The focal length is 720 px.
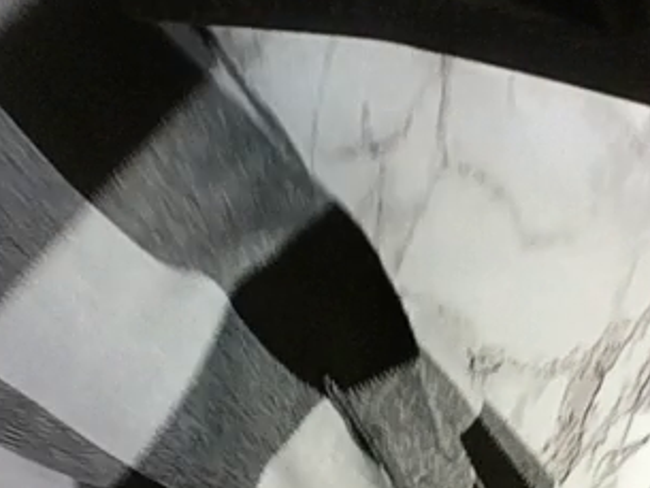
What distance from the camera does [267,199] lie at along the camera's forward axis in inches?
6.15

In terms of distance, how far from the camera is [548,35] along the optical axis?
75 millimetres

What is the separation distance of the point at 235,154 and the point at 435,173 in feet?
0.228

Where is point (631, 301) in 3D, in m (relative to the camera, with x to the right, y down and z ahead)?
(0.106, 0.021, 0.233)

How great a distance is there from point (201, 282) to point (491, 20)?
0.300 ft

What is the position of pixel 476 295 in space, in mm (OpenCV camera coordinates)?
(43, 15, 204)

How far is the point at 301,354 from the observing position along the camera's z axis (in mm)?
159

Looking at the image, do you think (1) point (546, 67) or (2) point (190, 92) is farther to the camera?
(2) point (190, 92)

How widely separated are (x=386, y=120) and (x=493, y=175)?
0.128 ft

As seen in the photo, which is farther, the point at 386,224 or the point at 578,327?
the point at 578,327

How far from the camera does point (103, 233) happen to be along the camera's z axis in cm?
13.9

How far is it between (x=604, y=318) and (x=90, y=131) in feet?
0.563

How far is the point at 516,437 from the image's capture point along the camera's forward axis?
20.4 centimetres

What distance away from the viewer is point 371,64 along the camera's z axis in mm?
194

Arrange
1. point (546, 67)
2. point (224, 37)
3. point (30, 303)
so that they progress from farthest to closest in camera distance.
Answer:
point (224, 37)
point (30, 303)
point (546, 67)

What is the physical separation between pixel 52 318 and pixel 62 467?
2.9cm

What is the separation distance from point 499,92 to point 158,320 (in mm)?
128

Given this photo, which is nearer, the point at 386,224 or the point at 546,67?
the point at 546,67

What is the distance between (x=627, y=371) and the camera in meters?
0.229

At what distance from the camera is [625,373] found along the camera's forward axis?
228 millimetres

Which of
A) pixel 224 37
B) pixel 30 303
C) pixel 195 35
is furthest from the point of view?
pixel 224 37

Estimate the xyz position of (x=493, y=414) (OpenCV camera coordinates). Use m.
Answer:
(0.048, 0.050, 0.201)

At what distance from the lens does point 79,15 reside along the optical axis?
136mm
